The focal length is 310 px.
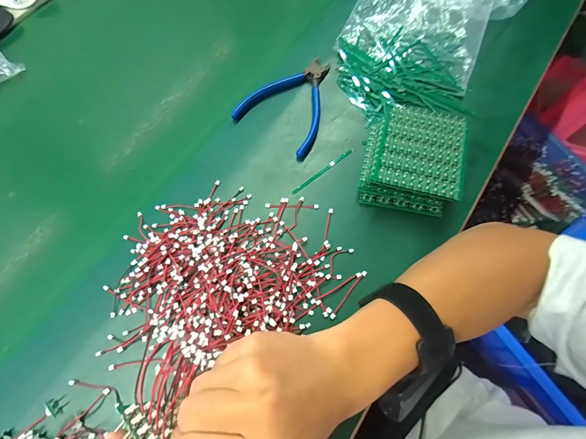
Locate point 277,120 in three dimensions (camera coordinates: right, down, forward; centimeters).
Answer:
(-1.9, -12.1, 37.8)

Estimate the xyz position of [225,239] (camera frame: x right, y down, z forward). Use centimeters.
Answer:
(-7.1, 2.1, 32.5)

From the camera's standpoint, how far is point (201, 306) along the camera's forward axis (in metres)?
0.30

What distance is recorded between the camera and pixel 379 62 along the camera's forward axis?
39.3cm

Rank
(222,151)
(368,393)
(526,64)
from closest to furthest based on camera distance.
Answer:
(368,393) < (222,151) < (526,64)

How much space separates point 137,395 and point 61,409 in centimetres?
14.6

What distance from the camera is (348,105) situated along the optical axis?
1.279 feet

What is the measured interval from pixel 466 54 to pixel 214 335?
46.3 centimetres

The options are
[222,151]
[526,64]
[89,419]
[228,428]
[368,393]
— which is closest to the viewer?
[228,428]

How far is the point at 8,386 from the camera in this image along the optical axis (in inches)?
10.96

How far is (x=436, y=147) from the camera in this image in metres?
0.31

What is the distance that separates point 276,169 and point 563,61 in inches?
47.47

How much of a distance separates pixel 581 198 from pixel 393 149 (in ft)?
2.82

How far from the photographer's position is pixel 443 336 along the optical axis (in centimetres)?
22.5

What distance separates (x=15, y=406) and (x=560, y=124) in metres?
1.65

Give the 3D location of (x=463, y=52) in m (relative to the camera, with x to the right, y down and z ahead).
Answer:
(0.229, -0.224, 0.412)

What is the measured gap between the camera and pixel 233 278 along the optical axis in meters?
0.30

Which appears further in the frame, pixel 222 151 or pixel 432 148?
pixel 222 151

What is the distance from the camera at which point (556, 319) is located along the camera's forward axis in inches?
9.30

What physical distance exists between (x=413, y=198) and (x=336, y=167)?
0.299 ft

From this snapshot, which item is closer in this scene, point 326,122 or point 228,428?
point 228,428

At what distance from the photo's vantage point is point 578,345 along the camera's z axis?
0.23 metres

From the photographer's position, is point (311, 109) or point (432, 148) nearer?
point (432, 148)
